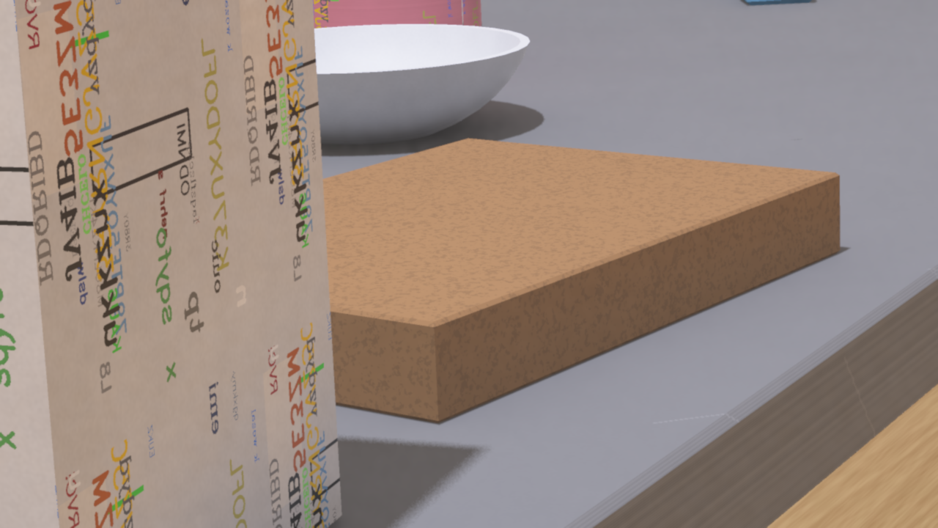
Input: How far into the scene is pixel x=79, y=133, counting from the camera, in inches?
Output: 12.6 inches
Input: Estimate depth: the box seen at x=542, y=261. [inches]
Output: 19.8 inches
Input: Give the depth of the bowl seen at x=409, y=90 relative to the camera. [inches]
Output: 28.8 inches
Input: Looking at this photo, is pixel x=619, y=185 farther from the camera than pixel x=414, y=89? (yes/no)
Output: no
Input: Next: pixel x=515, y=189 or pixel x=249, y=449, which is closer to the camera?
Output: pixel x=249, y=449
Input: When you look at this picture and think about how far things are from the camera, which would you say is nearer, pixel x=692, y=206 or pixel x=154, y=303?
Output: pixel x=154, y=303
